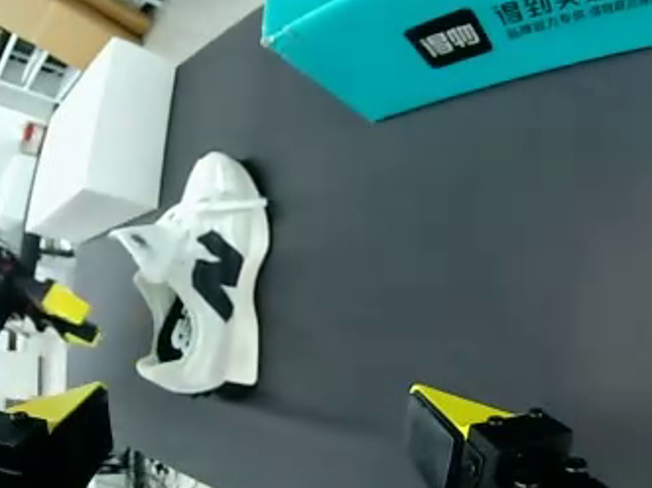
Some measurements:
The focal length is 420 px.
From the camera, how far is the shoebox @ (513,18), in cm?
Roughly 25.0cm from the viewpoint.
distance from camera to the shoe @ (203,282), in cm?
Close to 41.9cm.
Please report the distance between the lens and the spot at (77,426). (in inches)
Roughly 3.1in from the viewpoint.
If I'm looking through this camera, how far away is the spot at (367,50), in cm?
The spot at (367,50) sits about 30.1cm away.
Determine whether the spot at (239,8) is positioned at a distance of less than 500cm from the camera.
yes
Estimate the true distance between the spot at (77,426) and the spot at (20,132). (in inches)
About 208.1in, straight-line.
